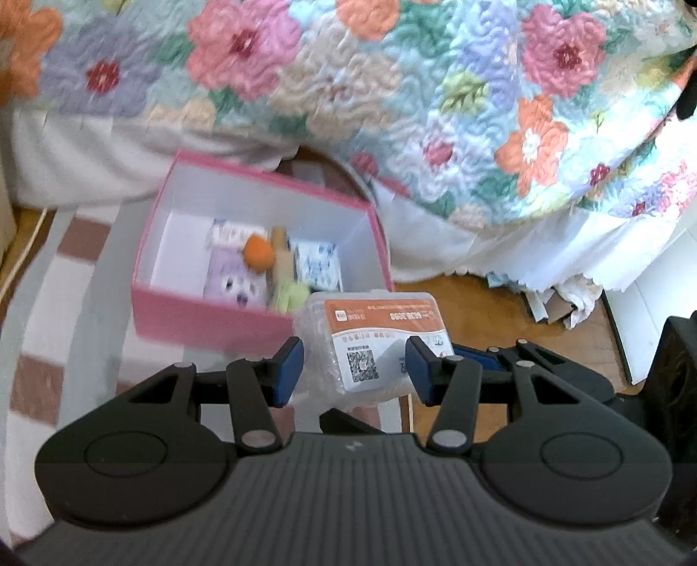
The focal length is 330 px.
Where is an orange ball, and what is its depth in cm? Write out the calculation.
Location: (258, 253)
Edges: (253, 270), (265, 237)
Apparent span = √((265 − 253)² + (270 − 237)²) = 35 px
Physical span ≈ 4.5 cm
Depth = focal length × physical span ÷ apparent span = 330 × 4.5 ÷ 35 = 42.4 cm
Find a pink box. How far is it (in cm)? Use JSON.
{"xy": [196, 314], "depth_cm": 27.1}
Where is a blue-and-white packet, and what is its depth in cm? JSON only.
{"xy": [317, 270], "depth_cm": 46.6}
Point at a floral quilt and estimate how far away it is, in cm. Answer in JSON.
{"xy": [392, 87], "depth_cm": 33.3}
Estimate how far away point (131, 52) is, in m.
0.249
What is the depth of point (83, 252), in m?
0.305
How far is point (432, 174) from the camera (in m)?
0.428
